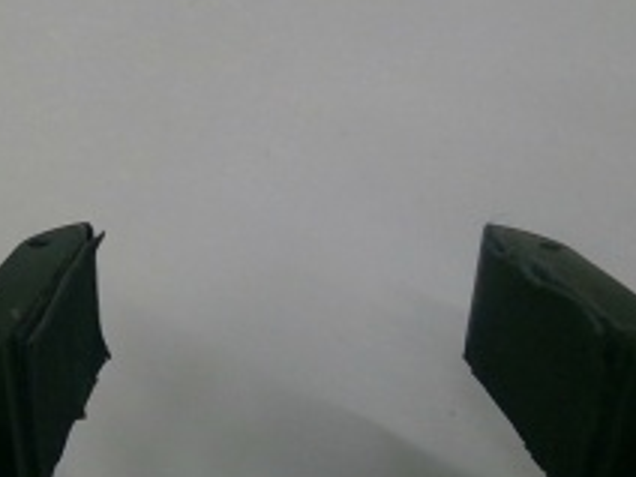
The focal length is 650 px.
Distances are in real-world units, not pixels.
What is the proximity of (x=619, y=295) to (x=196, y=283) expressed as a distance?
92mm

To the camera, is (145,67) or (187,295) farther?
(145,67)

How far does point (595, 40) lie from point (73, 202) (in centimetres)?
16.4

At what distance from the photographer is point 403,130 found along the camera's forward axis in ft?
0.61

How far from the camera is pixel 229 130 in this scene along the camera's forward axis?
0.19m

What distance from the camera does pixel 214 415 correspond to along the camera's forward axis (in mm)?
126

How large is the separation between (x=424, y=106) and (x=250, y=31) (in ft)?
0.23

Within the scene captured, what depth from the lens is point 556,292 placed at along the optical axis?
8.3 centimetres

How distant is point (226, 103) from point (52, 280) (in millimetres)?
128

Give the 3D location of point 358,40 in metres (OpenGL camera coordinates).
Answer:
(0.012, 0.065, -0.218)

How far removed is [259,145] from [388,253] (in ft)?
0.17

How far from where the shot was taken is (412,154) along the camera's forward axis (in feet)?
0.58

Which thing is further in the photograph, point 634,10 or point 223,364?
point 634,10

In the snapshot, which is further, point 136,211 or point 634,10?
point 634,10

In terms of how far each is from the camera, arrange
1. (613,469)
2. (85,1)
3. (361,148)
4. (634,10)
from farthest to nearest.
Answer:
(85,1)
(634,10)
(361,148)
(613,469)

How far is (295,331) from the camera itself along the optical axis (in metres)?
0.14

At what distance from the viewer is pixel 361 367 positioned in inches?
5.25

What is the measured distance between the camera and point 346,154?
0.18 meters

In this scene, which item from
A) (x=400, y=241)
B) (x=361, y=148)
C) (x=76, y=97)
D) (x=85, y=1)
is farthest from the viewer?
(x=85, y=1)

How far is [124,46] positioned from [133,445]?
5.95 inches

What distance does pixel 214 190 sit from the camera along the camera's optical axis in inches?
6.70

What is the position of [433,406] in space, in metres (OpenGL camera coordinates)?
(0.022, -0.032, -0.127)

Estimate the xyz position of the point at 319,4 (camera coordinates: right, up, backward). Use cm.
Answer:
(0.0, 8.4, -23.6)
